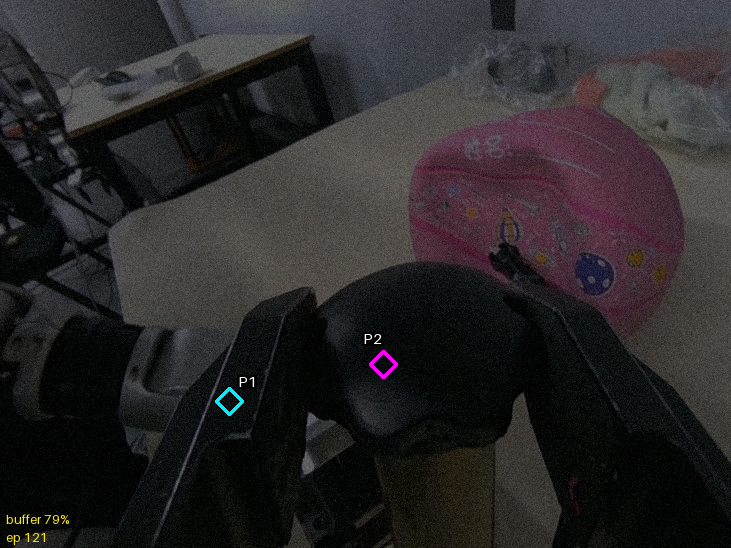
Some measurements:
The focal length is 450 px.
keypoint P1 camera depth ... 62 millimeters
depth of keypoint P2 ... 73 millimeters
